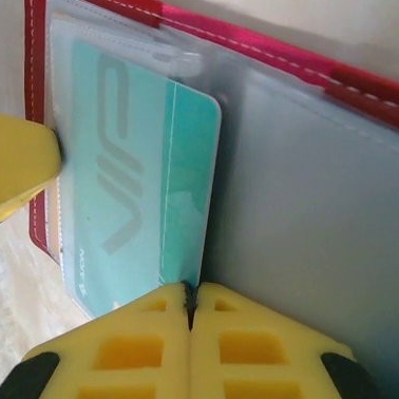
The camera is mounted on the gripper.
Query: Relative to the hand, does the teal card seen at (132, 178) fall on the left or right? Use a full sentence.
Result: To line up with the teal card seen at (132, 178), the gripper must shift left.
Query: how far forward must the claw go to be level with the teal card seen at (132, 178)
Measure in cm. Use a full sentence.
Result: The fingertips would draw even with the teal card seen at (132, 178) after a forward move of 2.0 cm.
